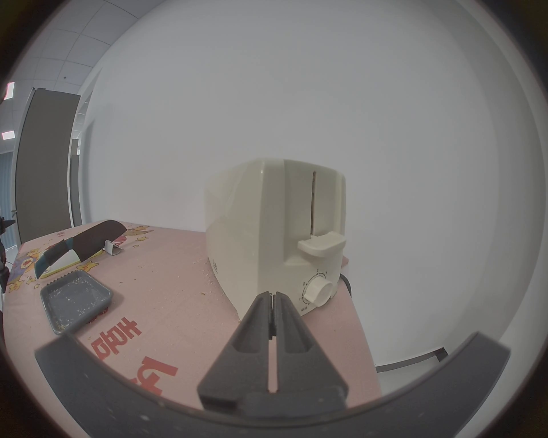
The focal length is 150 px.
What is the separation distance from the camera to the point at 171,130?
1.378ft

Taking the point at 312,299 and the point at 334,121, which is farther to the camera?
the point at 334,121

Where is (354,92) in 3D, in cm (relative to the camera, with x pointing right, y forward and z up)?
(22.5, 29.7, 35.0)

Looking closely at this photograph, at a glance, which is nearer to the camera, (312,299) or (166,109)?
(312,299)

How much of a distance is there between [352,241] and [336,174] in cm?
29.1

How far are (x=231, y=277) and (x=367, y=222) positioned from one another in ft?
1.193

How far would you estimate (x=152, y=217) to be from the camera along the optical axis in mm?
498

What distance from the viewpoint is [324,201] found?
14.0 cm

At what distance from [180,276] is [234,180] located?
0.630 feet

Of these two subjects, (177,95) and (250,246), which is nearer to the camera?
(250,246)

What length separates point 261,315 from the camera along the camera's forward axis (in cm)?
6.6

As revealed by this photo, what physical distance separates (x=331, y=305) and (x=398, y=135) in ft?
1.452

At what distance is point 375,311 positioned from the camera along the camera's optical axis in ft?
1.219

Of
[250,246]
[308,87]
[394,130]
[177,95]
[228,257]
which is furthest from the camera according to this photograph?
[177,95]

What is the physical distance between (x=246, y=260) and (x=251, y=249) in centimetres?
1.3

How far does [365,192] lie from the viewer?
13.34 inches

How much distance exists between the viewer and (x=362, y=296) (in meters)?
0.380

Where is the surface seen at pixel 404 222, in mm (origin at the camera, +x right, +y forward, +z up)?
(360, 325, -11)

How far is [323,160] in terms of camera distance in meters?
0.350

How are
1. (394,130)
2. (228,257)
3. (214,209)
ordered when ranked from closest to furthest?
(228,257)
(214,209)
(394,130)

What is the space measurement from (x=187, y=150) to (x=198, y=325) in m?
0.493

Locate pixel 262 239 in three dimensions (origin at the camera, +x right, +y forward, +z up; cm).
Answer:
(-0.8, 10.5, -1.5)

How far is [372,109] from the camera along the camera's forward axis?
11.62 inches
